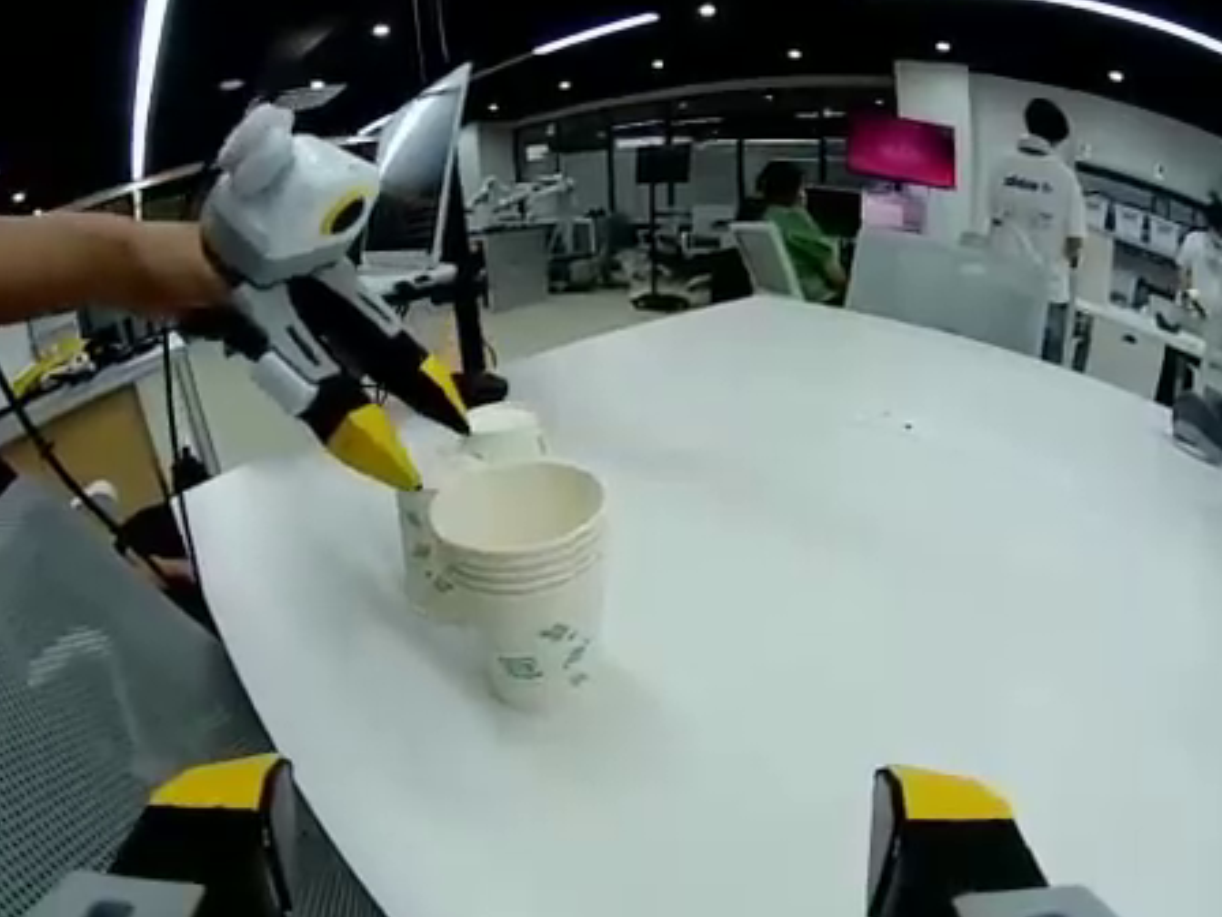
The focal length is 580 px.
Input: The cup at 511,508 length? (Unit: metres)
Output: 0.114 meters
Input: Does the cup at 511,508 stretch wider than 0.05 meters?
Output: yes
